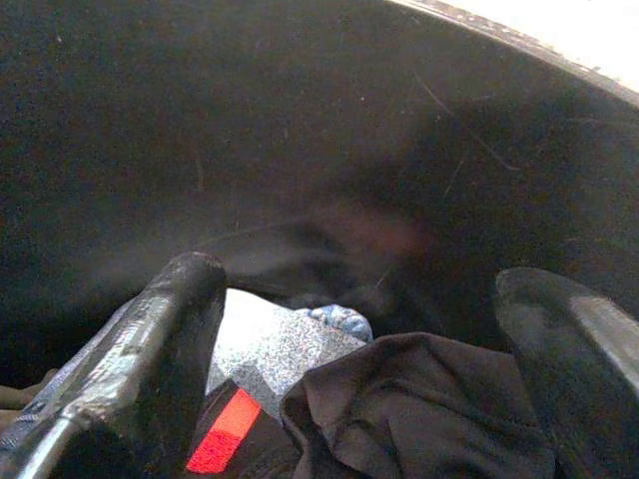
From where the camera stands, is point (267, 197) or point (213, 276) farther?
point (267, 197)

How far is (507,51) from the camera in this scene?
4.53 inches

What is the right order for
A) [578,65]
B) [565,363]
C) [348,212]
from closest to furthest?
1. [565,363]
2. [578,65]
3. [348,212]

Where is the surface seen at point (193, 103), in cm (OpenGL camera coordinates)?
(-5.0, 5.1, -15.1)

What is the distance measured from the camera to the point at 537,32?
0.114 meters

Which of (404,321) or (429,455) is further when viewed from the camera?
(404,321)

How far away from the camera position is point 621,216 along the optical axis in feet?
0.421

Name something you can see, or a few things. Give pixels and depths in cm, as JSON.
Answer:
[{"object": "dark garment", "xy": [429, 418], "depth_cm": 16.2}, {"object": "grey speckled cloth", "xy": [270, 345], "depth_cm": 21.3}]

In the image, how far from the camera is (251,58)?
13.5 centimetres

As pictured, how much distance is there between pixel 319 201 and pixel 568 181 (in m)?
0.096

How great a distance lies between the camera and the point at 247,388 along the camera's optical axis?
0.660 ft

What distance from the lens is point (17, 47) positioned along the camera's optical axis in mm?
131

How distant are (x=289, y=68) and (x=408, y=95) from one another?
41mm

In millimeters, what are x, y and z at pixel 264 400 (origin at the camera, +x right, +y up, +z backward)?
(-31, -78, -197)

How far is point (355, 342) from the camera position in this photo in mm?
204

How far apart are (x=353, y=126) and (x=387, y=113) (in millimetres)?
14

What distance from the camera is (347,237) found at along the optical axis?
0.192 metres

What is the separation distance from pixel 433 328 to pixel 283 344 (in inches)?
3.03
